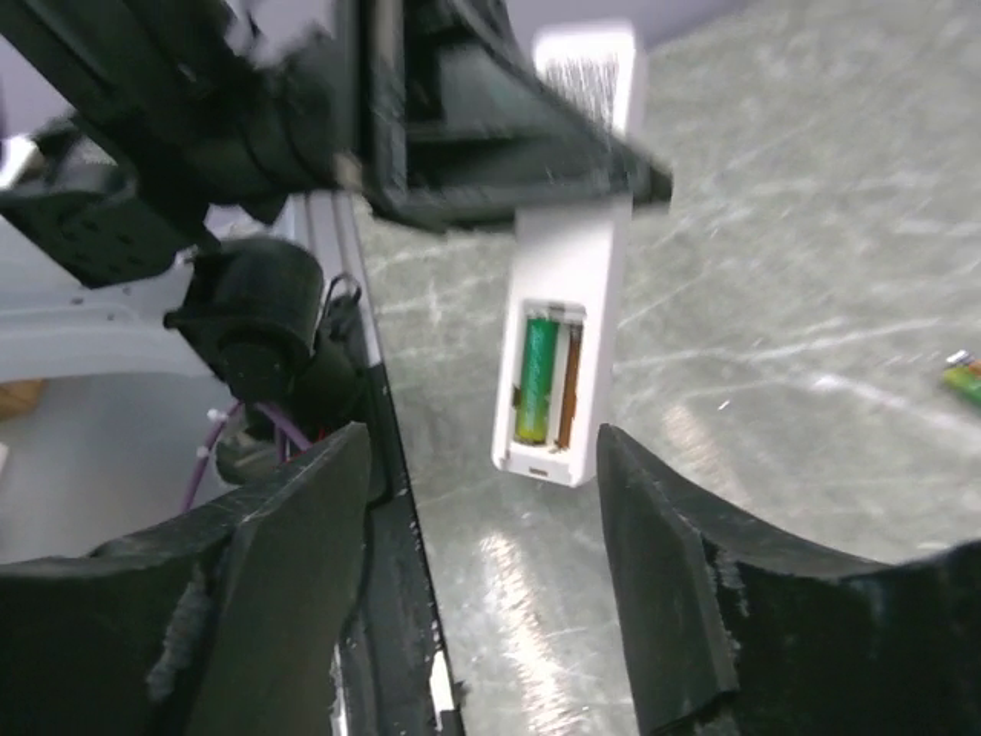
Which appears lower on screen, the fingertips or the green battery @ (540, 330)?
The fingertips are lower in the picture.
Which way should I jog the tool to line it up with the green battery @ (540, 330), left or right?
For the green battery @ (540, 330), it's right.
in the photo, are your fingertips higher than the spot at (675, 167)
No.
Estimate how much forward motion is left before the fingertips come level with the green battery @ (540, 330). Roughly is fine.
Estimated 2 in.
